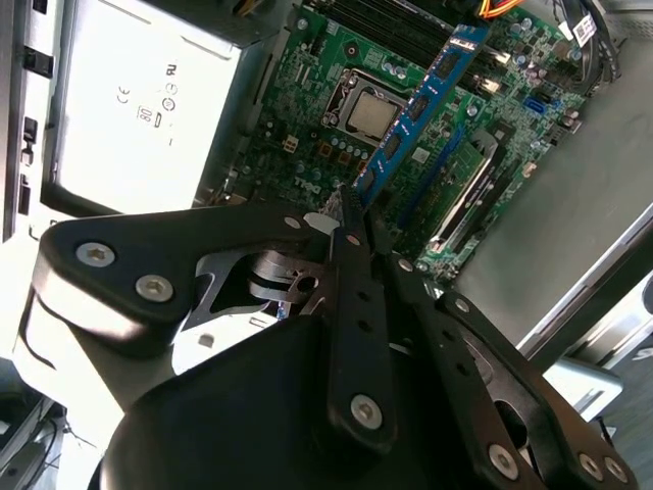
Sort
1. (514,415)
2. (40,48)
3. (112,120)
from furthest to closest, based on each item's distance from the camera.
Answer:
(112,120) → (40,48) → (514,415)

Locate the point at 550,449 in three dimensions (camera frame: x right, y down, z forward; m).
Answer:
(0.049, 0.045, 0.086)

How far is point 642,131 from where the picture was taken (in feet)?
0.906

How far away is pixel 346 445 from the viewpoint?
0.206 ft

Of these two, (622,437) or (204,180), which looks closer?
(204,180)

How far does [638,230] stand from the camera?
0.227 m

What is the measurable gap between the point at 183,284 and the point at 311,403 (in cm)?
3.4

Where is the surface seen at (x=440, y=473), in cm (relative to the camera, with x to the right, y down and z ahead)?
(2.0, 4.1, 7.1)

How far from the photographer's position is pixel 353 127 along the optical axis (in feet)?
1.134

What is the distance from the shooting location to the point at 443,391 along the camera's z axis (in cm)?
8.0

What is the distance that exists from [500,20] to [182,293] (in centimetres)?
33.1

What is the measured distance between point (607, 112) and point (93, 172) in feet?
1.193

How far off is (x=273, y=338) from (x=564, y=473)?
0.213ft

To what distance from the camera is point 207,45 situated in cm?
19.3

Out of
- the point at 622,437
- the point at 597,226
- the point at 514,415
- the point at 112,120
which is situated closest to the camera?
the point at 514,415

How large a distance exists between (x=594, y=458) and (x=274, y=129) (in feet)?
1.055

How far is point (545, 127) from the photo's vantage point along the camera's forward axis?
34.6 centimetres

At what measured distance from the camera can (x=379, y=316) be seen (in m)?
0.092

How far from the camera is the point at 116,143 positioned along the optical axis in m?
0.218

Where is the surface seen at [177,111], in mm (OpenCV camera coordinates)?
(-77, -68, 209)

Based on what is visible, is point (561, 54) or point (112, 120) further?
point (561, 54)

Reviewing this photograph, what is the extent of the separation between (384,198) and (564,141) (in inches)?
6.33
